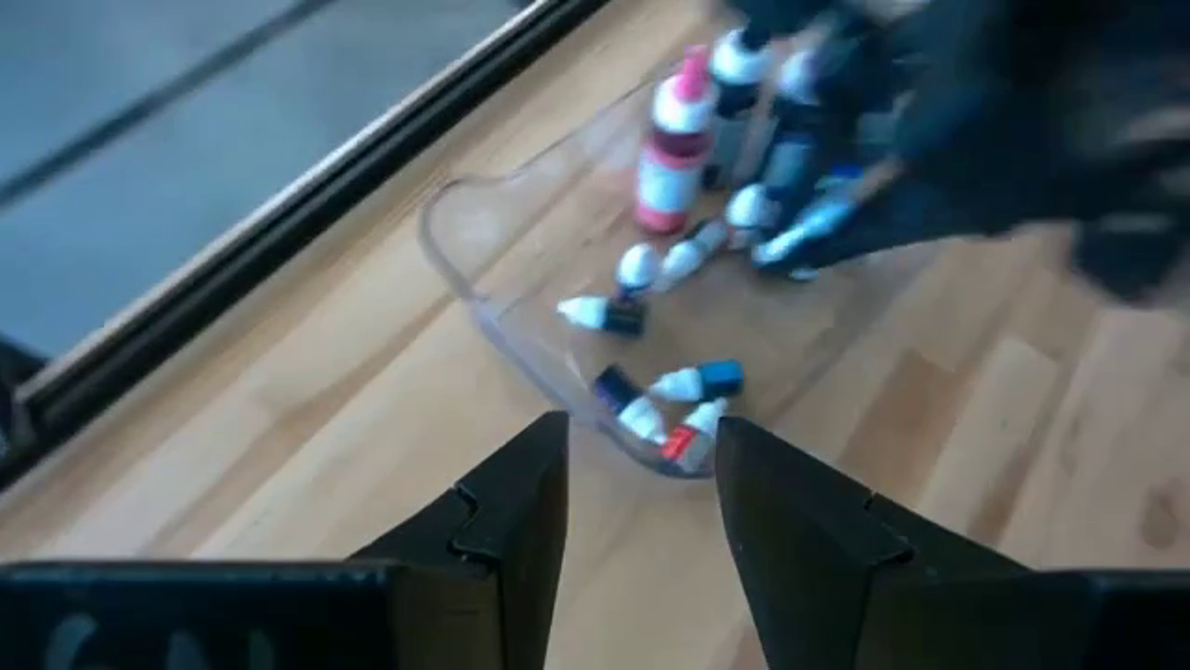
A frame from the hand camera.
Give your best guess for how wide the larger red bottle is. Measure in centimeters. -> About 3 centimetres.
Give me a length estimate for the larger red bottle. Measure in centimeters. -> Looks like 11 centimetres.
